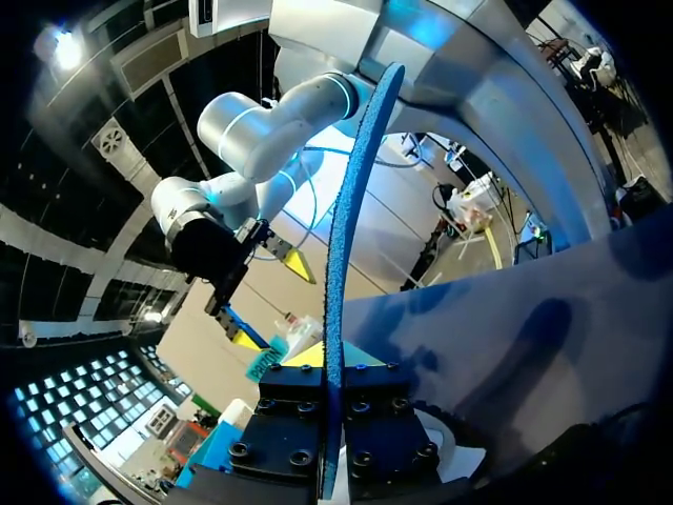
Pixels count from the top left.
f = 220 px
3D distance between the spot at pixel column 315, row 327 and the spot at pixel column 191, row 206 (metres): 1.51
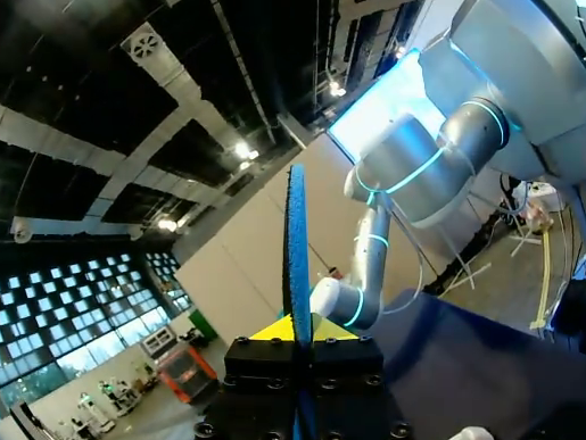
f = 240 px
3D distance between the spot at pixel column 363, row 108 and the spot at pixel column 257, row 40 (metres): 3.78
